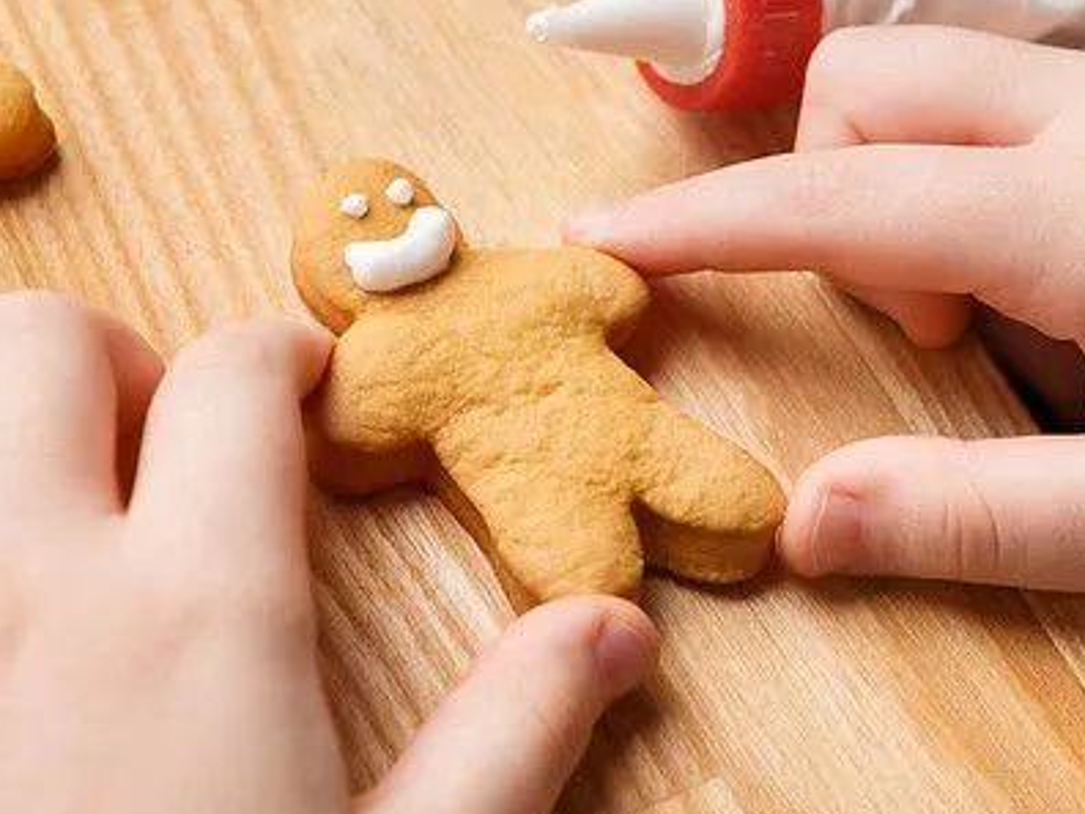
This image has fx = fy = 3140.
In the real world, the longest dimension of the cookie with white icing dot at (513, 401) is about 0.072 m.
